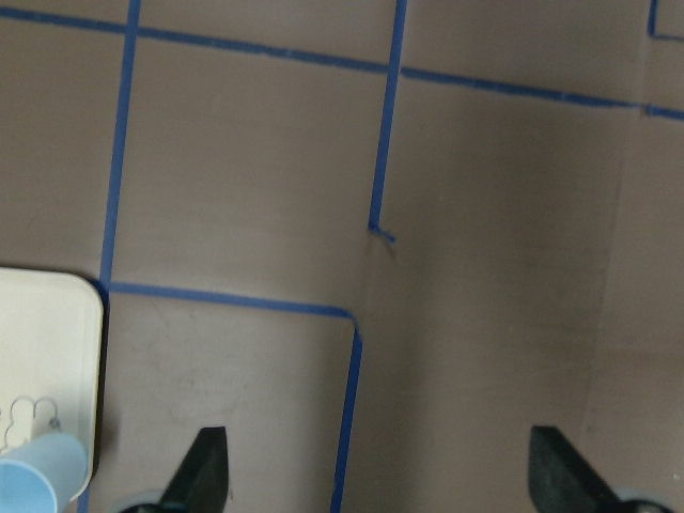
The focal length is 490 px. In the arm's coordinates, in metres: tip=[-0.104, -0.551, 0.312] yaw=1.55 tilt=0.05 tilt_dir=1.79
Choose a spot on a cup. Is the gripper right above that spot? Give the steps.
Cup: pixel (44, 472)
Going straight down, the gripper lands at: (341, 287)
Offset right in the picture ≈ -0.251 m
Offset up in the picture ≈ -0.142 m
Picture right, in the arm's axes = (cos(yaw), sin(yaw)) = (cos(1.55), sin(1.55)) = (0.021, 1.000)
Picture up, in the arm's axes = (-sin(yaw), cos(yaw)) = (-1.000, 0.021)
Move = offset right * picture right + offset up * picture up = -0.251 * (0.021, 1.000) + (-0.142) * (-1.000, 0.021) = (0.137, -0.254) m
New position = tip + move = (-0.104, -0.551) + (0.137, -0.254) = (0.033, -0.805) m
Distance to move = sqrt(0.137^2 + (-0.254)^2) = 0.289 m
Lined up (within 0.02 m)? 0.289 >= 0.02, so no
